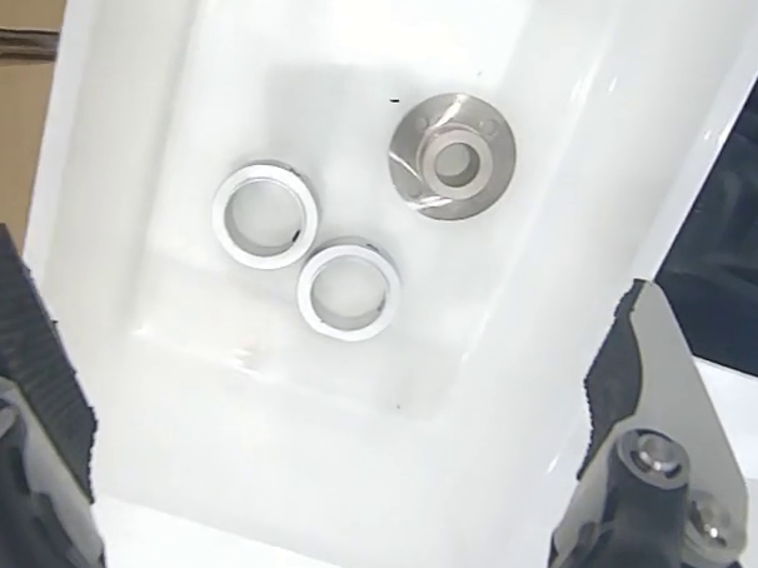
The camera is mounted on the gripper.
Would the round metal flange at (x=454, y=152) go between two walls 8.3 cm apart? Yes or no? Yes
